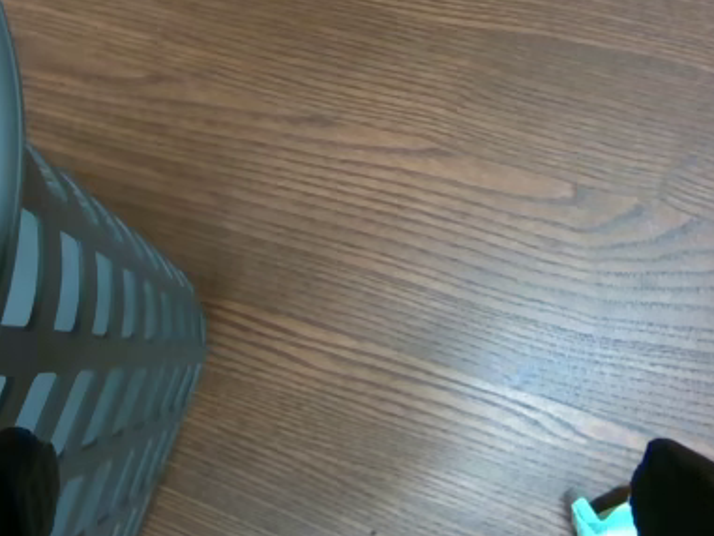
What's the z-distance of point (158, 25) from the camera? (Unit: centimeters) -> roughly 39.2cm
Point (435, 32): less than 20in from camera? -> yes
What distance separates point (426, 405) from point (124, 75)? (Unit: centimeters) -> roughly 28.1cm
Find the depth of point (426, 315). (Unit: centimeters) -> roughly 35.0cm
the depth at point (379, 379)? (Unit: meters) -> roughly 0.347m
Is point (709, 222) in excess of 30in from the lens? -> no
